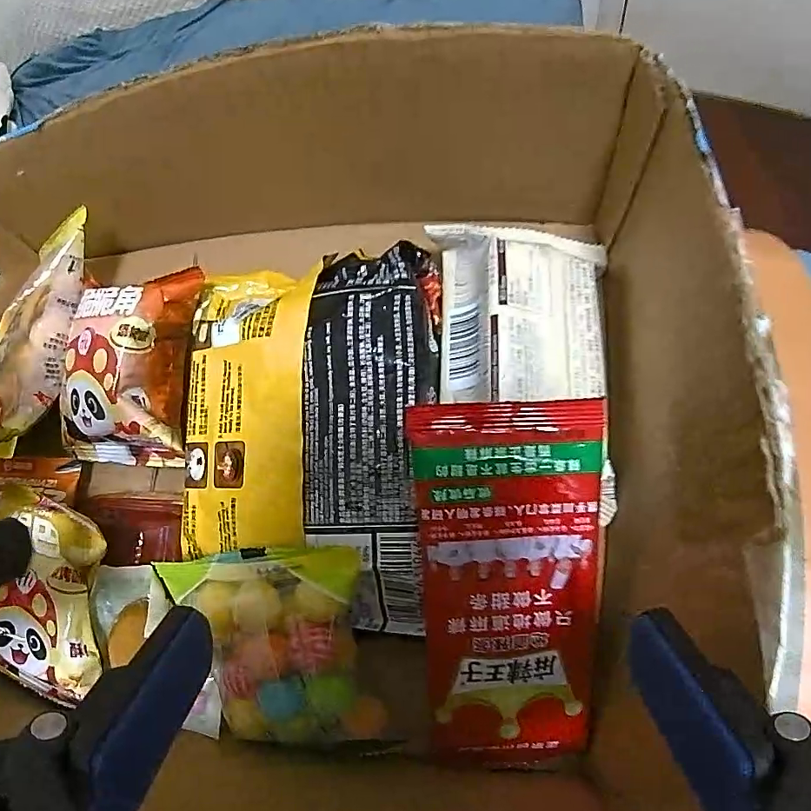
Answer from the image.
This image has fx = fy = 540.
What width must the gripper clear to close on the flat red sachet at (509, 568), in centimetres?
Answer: 5.9 cm
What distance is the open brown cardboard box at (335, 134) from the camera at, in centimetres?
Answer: 17.7 cm
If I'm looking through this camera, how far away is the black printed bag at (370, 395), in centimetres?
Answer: 18.3 cm
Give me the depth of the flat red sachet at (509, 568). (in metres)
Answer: 0.167 m
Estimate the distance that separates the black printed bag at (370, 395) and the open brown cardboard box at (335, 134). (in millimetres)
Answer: 105 mm
